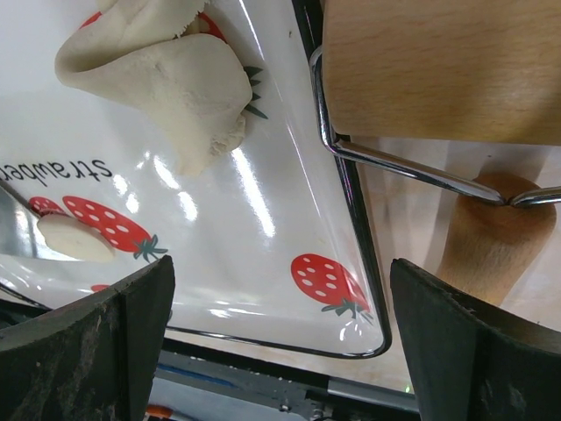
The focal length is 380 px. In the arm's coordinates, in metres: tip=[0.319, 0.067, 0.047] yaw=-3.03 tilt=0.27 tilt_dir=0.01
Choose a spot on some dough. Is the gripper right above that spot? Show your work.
Dough: at (74, 239)
Spot straight below the gripper: (301, 210)
Error right in the picture ≈ -0.148 m
Error up in the picture ≈ -0.069 m
Picture right, in the arm's axes = (cos(yaw), sin(yaw)) = (cos(-3.03), sin(-3.03)) = (-0.994, -0.111)
Picture up, in the arm's axes = (-sin(yaw), cos(yaw)) = (0.111, -0.994)
Move = error right × picture right + error up × picture up = -0.148 × (-0.994, -0.111) + (-0.069) × (0.111, -0.994) = (0.139, 0.085) m
Target = tip + move = (0.319, 0.067) + (0.139, 0.085) = (0.458, 0.152) m
Length of the move = √(0.139² + 0.085²) = 0.163 m
Lined up (within 0.02 m)? 0.163 ≥ 0.02, so no
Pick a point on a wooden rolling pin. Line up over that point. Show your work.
Wooden rolling pin: at (486, 70)
Spot straight below the gripper: (301, 210)
Error right in the picture ≈ 0.042 m
Error up in the picture ≈ 0.093 m
Picture right, in the arm's axes = (cos(yaw), sin(yaw)) = (cos(-3.03), sin(-3.03)) = (-0.994, -0.111)
Picture up, in the arm's axes = (-sin(yaw), cos(yaw)) = (0.111, -0.994)
Move = error right × picture right + error up × picture up = 0.042 × (-0.994, -0.111) + 0.093 × (0.111, -0.994) = (-0.031, -0.097) m
Target = tip + move = (0.319, 0.067) + (-0.031, -0.097) = (0.288, -0.030) m
Length of the move = √((-0.031)² + (-0.097)²) = 0.102 m
Lined up before the move (within 0.02 m)? 0.102 ≥ 0.02, so no
